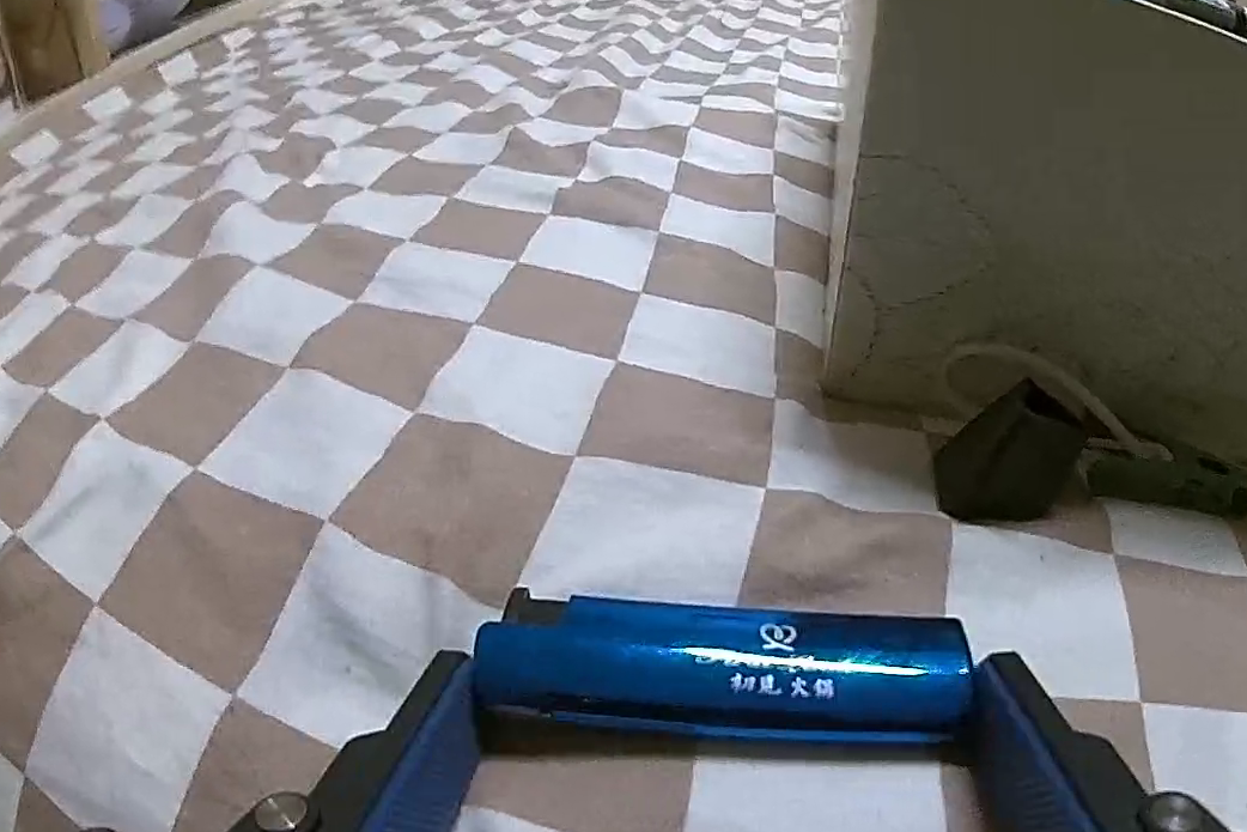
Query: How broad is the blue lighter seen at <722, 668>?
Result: 0.8 inches
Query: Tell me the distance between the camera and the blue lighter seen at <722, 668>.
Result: 4.2 inches
